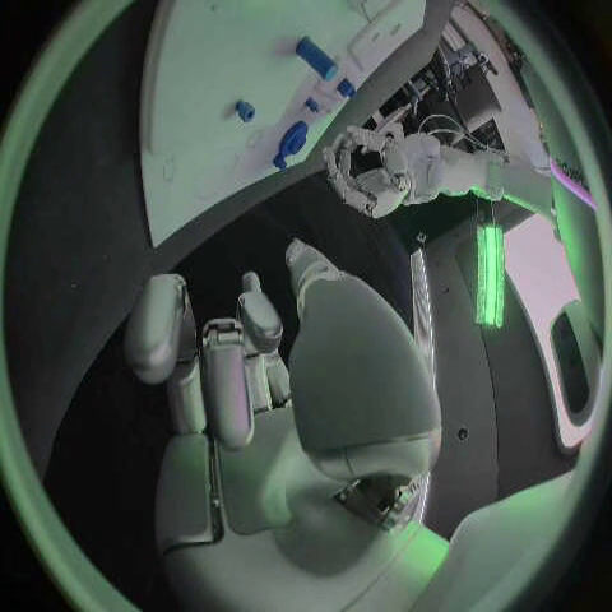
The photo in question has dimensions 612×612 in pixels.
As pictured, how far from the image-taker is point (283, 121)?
7.35 inches

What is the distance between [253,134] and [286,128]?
0.07 m

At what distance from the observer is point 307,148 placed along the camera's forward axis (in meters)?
0.35

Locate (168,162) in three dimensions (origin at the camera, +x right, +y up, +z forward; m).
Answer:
(-0.110, 0.096, 0.098)

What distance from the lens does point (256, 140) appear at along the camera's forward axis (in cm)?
18.1

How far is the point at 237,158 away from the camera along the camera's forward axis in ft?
0.59

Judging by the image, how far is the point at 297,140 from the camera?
9.38 inches

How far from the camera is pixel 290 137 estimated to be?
8.75 inches

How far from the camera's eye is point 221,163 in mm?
161

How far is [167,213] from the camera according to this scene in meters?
0.14

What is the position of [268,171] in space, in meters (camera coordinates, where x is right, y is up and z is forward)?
(-0.063, 0.205, 0.285)

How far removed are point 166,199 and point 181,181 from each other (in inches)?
0.82

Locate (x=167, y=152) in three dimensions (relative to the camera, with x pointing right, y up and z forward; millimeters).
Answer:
(-105, 97, 89)

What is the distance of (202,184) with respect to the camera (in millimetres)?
160
